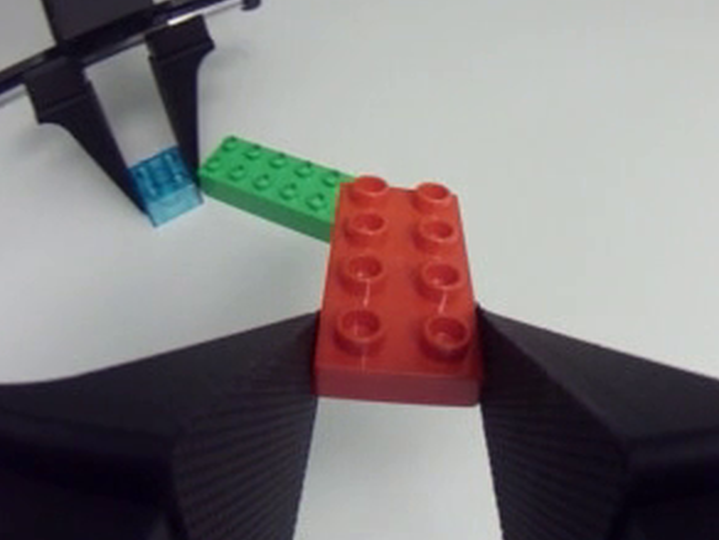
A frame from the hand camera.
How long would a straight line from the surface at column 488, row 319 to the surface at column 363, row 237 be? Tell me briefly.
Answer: Approximately 0.040 m.
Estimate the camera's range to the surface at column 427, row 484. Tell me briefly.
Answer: About 0.215 m from the camera.
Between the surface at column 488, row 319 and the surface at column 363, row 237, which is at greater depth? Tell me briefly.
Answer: Probably the surface at column 363, row 237.
